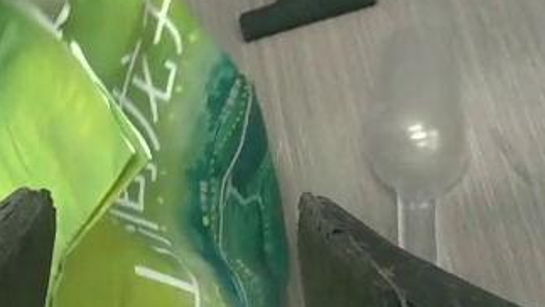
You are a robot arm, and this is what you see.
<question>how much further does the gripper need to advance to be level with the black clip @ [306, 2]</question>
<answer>The black clip @ [306, 2]: 297 millimetres.</answer>
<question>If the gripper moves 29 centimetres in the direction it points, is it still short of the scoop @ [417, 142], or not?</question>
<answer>No.</answer>
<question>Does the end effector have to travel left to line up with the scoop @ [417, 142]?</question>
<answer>No.</answer>
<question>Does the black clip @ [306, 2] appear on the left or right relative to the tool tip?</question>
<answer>That's right.</answer>
